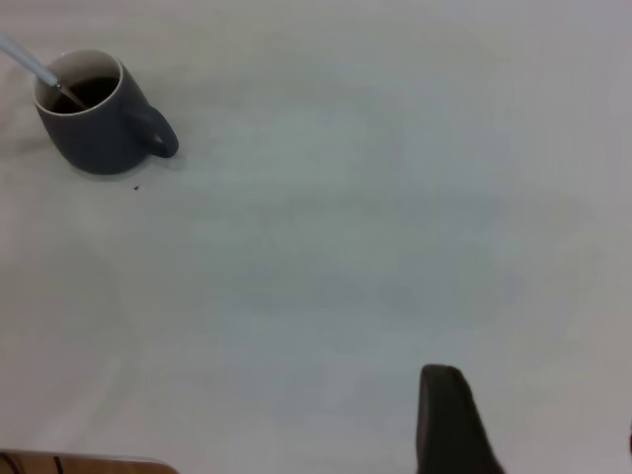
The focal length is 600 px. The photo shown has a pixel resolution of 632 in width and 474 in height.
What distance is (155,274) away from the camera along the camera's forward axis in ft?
1.75

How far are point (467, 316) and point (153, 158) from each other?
33.8cm

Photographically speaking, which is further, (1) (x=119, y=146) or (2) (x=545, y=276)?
(1) (x=119, y=146)

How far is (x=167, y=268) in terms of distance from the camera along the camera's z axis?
0.54 metres

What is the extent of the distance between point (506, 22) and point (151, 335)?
0.51 metres

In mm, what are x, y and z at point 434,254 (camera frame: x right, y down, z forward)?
(110, 11, 536)

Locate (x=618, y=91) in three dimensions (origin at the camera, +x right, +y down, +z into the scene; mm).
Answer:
(318, -156, 625)

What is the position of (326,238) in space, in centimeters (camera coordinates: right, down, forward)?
(1.4, -0.3, 54.8)

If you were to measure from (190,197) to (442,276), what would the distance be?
247mm

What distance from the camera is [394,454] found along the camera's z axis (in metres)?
0.45

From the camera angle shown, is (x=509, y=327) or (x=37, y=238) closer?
(x=509, y=327)

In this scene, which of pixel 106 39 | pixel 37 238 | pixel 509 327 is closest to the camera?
pixel 509 327

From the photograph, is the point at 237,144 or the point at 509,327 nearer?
the point at 509,327

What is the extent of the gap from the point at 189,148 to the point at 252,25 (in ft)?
0.62

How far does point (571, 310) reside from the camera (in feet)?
1.65

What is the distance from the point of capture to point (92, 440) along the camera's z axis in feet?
1.52

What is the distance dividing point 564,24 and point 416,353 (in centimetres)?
43.3

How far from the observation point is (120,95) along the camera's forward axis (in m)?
0.54

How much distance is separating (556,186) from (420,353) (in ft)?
0.71

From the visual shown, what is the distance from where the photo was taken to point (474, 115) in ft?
2.02

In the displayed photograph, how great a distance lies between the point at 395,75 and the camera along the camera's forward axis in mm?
649

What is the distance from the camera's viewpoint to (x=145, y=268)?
0.54 meters

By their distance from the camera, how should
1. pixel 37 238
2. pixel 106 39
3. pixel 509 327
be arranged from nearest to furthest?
pixel 509 327
pixel 37 238
pixel 106 39
